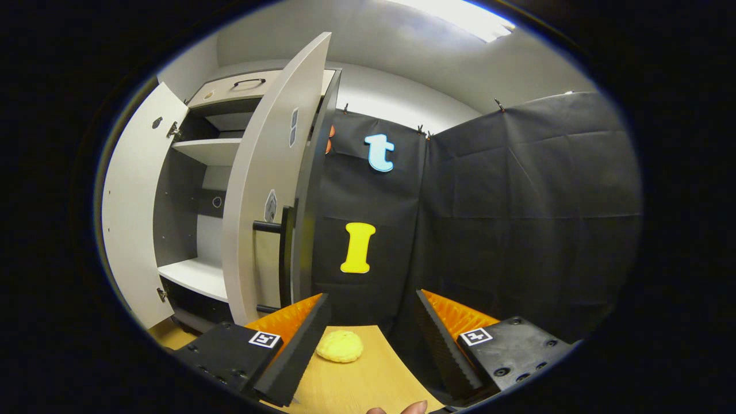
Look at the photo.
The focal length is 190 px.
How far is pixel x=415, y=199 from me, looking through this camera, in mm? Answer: Roughly 1224 mm
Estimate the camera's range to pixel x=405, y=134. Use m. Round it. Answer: Roughly 1.26 m
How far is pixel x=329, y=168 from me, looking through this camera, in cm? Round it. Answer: Roughly 100 cm
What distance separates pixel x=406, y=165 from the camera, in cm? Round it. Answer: Roughly 122 cm
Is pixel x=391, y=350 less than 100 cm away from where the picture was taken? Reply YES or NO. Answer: YES
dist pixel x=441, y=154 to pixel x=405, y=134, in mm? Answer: Roughly 330 mm
